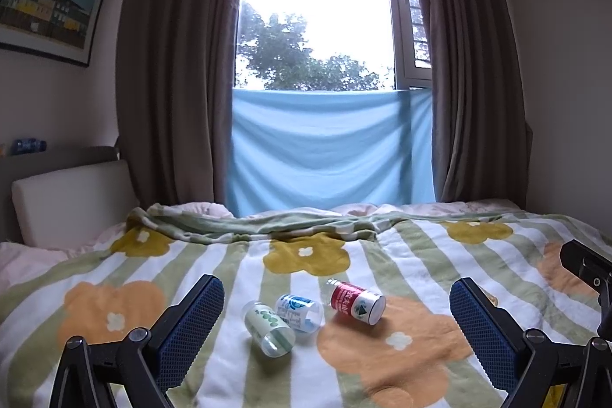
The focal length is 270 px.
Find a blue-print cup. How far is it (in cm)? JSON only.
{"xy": [300, 312], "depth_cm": 44.1}
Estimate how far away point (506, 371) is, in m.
0.060
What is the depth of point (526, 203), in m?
1.258
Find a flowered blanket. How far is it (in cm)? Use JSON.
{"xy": [295, 406], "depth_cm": 28.4}
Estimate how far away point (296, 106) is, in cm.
124.7
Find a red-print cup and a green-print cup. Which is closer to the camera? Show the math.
Red-print cup: at (357, 303), depth ≈ 47.0 cm
Green-print cup: at (271, 329), depth ≈ 37.6 cm
Depths: 37.6 < 47.0
Closer: green-print cup
